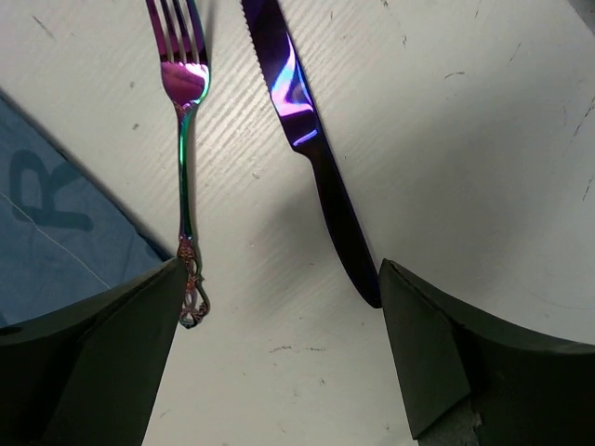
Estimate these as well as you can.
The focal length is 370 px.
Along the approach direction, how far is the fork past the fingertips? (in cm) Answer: 10.3
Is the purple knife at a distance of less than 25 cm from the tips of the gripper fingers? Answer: Yep.
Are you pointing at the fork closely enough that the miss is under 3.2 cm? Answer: Nope.
